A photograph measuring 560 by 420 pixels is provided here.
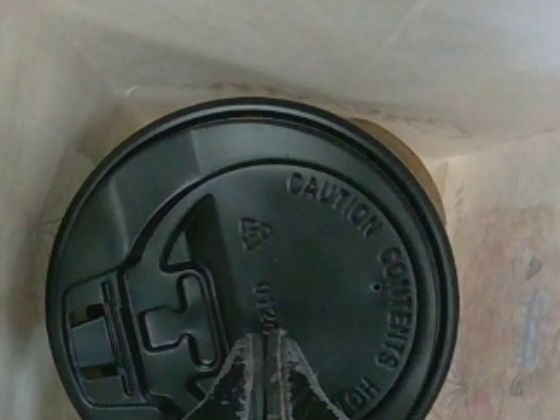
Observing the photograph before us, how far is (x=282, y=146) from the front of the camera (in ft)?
0.523

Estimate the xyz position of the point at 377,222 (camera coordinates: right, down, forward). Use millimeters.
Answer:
(21, 3, 159)

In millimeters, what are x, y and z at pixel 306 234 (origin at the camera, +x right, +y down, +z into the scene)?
(6, 5, 160)

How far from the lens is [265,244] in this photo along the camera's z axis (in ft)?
0.529

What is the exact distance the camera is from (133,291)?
16.3 centimetres

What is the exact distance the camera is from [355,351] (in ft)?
0.524

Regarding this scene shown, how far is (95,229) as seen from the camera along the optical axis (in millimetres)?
162

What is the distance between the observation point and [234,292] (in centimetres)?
16.3

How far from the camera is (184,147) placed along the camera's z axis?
161 millimetres

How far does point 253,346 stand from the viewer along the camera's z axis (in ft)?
0.441

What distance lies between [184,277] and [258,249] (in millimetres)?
18

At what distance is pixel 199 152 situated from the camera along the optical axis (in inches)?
6.32

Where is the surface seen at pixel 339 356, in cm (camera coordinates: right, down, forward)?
(1.3, 3.2, 16.0)

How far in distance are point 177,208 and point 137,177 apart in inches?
0.42
